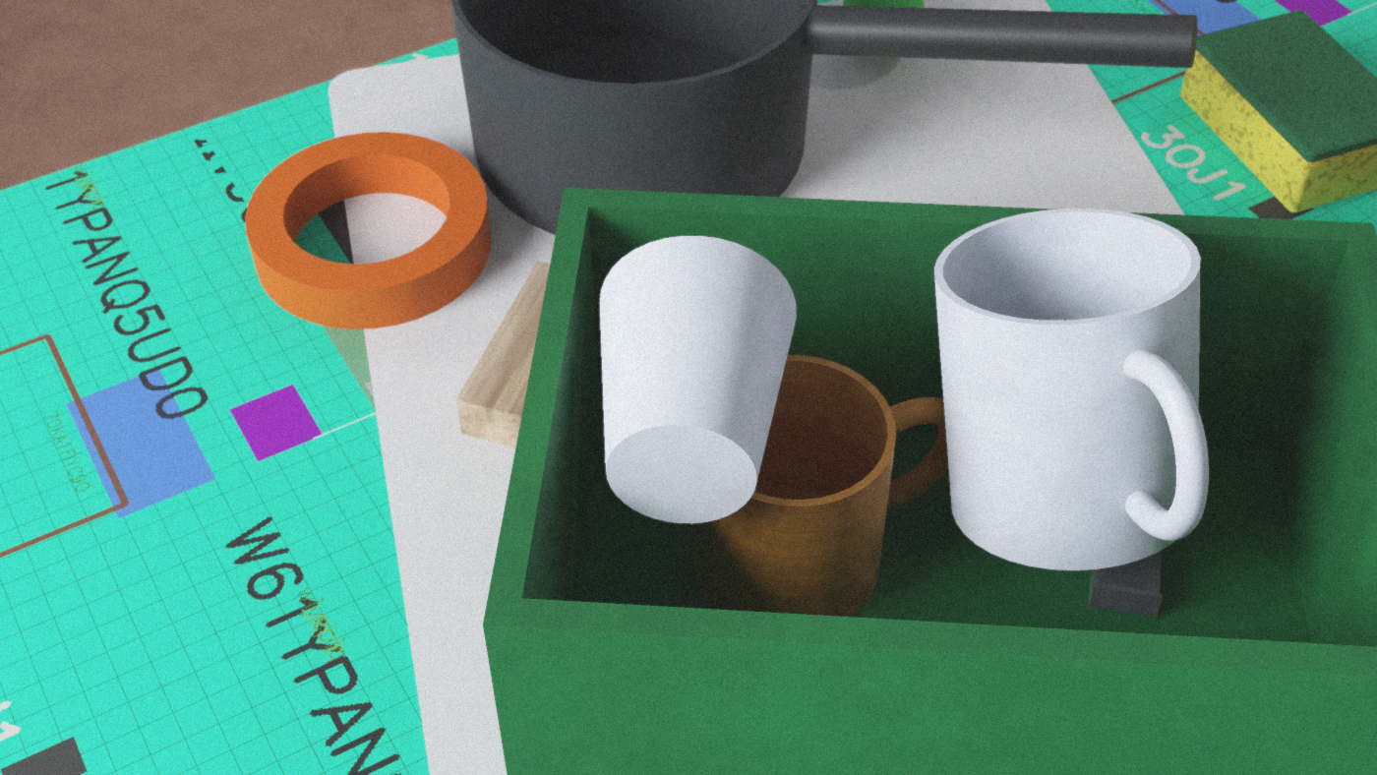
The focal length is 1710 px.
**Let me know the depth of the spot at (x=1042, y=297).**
64.0 centimeters

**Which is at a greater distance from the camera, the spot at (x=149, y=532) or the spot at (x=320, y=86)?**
the spot at (x=320, y=86)

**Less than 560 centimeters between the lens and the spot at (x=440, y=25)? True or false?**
true

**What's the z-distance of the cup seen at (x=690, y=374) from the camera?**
54.9 centimeters

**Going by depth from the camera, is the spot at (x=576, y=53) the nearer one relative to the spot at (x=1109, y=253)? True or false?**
false

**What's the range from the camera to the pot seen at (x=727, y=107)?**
75.1 centimeters

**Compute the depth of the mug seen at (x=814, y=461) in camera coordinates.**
67.7 centimeters

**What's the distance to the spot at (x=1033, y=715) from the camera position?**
52.5 centimeters

